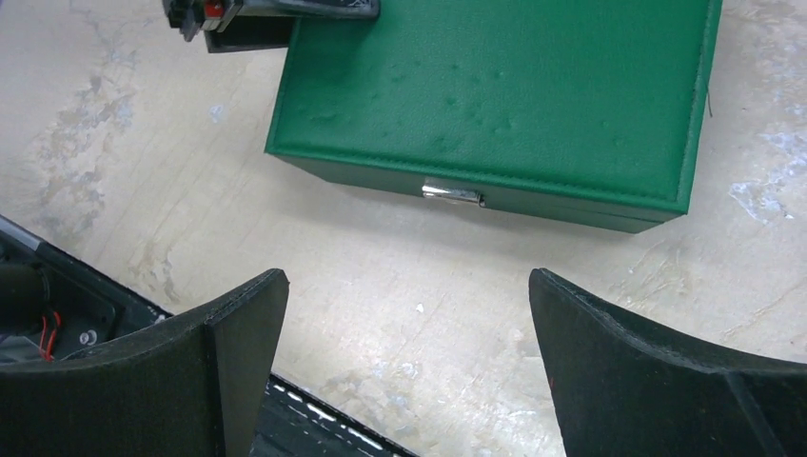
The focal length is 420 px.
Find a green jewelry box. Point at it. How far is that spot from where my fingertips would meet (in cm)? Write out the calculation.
Where the fingertips would meet: pixel (406, 277), depth ≈ 15.0 cm
Green jewelry box: pixel (520, 105), depth ≈ 21.4 cm
Forward = object depth - fingertip depth = 21.4 - 15.0 = 6.4 cm
Right of the fingertips ≈ 5.8 cm
Down from the fingertips ≈ -8.3 cm
Distance = sqrt(forward^2 + right^2 + down^2) = sqrt(6.4^2 + 5.8^2 + (-8.3)^2) = 12.0 cm
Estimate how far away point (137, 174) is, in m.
0.386
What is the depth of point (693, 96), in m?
0.194
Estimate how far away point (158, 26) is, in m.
0.397
